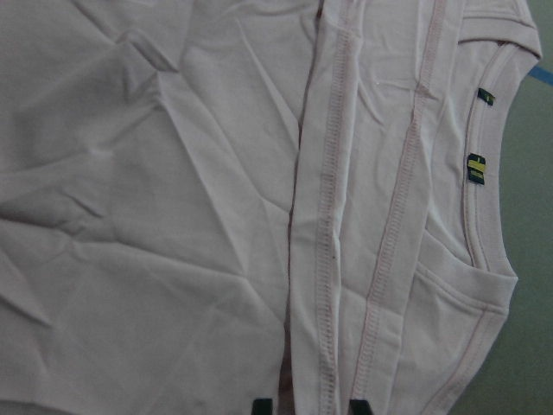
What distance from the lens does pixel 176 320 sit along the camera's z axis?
175 mm

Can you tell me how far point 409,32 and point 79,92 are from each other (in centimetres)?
19.3

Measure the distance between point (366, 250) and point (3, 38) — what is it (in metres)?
0.201

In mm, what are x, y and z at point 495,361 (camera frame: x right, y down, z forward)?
(116, 83, 213)

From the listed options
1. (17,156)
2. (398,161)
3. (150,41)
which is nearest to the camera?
(17,156)

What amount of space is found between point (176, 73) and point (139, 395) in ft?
0.493

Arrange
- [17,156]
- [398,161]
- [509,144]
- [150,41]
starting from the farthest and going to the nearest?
[509,144], [398,161], [150,41], [17,156]

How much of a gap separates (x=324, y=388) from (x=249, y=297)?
54mm

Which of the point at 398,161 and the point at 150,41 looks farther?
the point at 398,161

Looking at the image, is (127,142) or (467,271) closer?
(127,142)

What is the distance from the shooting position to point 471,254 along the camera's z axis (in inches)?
8.89

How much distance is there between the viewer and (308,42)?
0.227m

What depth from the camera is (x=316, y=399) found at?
0.182 m

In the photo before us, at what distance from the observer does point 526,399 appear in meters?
0.212

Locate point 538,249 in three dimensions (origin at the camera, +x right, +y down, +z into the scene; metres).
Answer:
(0.156, 0.026, 0.237)

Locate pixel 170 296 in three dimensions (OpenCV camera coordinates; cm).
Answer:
(-4.7, 4.0, 17.7)

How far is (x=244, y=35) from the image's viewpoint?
0.714 ft

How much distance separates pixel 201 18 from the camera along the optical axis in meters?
0.213

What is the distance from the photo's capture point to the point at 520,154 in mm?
250

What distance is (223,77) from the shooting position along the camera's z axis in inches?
8.21

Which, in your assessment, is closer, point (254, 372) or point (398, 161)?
point (254, 372)

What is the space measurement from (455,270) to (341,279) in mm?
68
